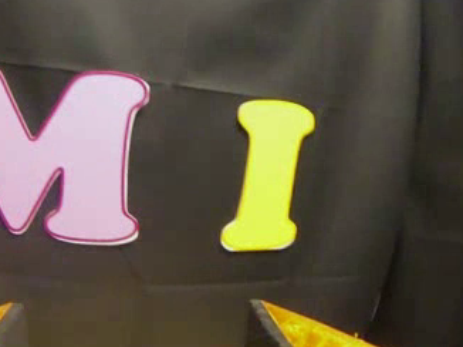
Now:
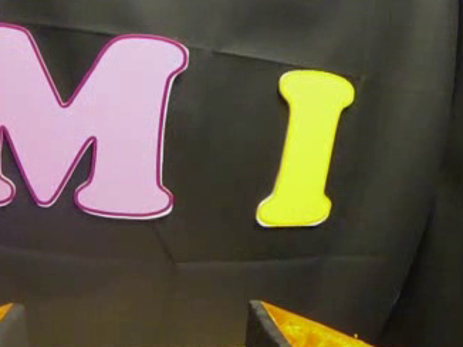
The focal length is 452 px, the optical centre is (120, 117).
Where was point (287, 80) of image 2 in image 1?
[246, 110]
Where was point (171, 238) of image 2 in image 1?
[139, 262]
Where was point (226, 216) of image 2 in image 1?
[192, 241]
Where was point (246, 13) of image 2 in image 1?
[205, 47]
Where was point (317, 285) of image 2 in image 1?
[286, 305]
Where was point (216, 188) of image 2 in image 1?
[180, 214]
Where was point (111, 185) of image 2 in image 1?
[79, 213]
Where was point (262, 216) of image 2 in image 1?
[227, 241]
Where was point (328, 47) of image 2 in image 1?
[288, 77]
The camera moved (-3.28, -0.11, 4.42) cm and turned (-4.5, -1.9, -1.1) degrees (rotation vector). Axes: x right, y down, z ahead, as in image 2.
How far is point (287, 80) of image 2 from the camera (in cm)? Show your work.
Same point in image 1: (246, 110)
Lens distortion: too large to triangulate
Depth by eye ≈ 73.9 cm
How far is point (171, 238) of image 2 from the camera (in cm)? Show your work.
Same point in image 1: (139, 262)
Lens distortion: too large to triangulate
Depth by eye ≈ 70.8 cm
